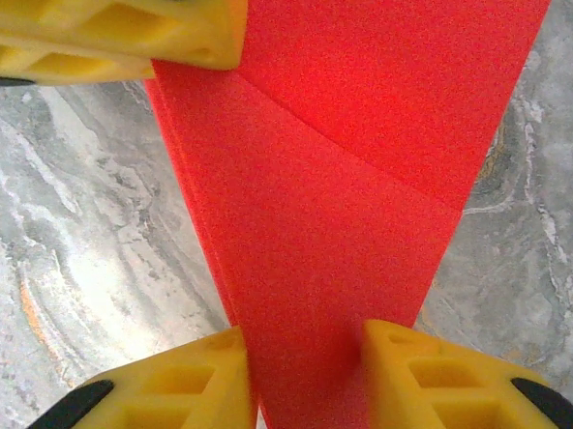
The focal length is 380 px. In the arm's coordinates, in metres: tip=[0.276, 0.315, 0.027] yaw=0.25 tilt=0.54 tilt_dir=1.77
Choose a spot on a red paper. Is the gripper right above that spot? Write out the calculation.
Red paper: pixel (328, 157)
Going straight down, the gripper lands at: (312, 335)
Offset right in the image ≈ 0.005 m
Offset up in the image ≈ 0.046 m
Image right, in the arm's axes = (cos(yaw), sin(yaw)) = (cos(0.25), sin(0.25)) = (0.969, 0.247)
Image up, in the arm's axes = (-sin(yaw), cos(yaw)) = (-0.247, 0.969)
Move = offset right * image right + offset up * image up = 0.005 * (0.969, 0.247) + 0.046 * (-0.247, 0.969) = (-0.007, 0.046) m
Goal = tip + move = (0.276, 0.315) + (-0.007, 0.046) = (0.269, 0.361) m
Length of the move = sqrt((-0.007)^2 + 0.046^2) = 0.047 m
Lined up (within 0.02 m)? 0.047 >= 0.02, so no
